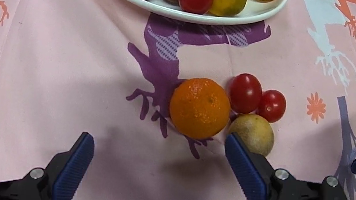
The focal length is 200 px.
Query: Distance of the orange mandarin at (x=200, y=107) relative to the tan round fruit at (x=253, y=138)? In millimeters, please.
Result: roughly 49 mm
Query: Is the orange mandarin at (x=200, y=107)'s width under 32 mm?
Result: no
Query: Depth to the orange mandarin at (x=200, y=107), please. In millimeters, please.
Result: roughly 128 mm
